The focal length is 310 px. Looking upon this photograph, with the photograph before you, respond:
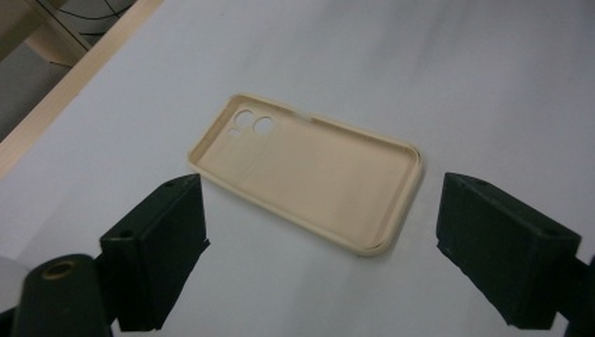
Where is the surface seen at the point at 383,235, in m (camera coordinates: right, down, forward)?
(0.054, 0.042, 0.191)

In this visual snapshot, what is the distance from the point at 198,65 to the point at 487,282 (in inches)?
12.58

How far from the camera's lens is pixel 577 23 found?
9.28 inches

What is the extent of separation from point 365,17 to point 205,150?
0.199 metres

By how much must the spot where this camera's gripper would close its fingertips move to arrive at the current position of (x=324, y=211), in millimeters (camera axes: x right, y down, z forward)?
(9, 21, 95)

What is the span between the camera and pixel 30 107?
1.628 metres

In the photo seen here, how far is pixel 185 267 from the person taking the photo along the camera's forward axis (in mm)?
85

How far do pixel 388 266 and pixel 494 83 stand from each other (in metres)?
0.160

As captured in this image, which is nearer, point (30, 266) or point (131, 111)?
point (30, 266)

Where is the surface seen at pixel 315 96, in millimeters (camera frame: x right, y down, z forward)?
(15, -62, 262)

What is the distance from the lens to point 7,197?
29.2 centimetres

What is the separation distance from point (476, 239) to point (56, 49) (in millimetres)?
2099

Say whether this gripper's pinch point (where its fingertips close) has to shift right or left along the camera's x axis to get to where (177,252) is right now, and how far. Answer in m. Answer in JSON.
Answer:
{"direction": "left", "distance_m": 0.041}

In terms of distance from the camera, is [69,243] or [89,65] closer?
[69,243]

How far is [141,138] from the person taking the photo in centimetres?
28.7

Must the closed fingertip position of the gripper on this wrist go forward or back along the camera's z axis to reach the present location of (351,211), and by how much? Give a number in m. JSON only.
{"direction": "forward", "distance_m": 0.090}

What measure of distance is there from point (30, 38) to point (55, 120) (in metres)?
1.841

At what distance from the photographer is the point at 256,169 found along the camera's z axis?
23.8cm

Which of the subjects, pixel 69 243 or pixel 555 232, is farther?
pixel 69 243

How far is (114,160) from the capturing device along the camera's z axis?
0.923ft

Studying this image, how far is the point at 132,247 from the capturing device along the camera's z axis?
0.212ft

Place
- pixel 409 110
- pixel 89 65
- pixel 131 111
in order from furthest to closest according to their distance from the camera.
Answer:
pixel 89 65, pixel 131 111, pixel 409 110

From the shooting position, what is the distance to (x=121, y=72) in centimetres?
35.1

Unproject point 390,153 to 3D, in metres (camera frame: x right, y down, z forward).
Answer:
(0.067, -0.011, 0.218)

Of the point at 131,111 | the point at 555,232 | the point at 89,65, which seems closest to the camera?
the point at 555,232

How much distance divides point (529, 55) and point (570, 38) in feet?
0.104

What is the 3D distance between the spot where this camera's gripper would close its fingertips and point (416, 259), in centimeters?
10.1
